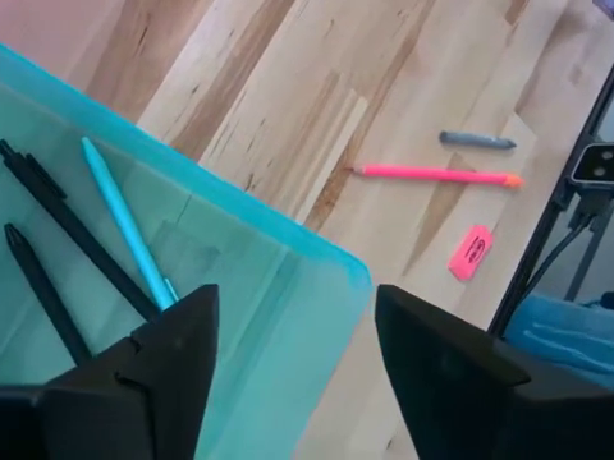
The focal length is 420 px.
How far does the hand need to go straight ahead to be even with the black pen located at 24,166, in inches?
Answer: 5.0
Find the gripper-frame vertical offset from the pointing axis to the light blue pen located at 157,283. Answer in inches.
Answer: 2.4 down
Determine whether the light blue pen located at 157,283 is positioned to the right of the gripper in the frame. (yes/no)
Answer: No.
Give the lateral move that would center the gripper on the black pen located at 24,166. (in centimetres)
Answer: 14.3 left
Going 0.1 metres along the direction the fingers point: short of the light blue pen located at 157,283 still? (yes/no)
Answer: Yes.
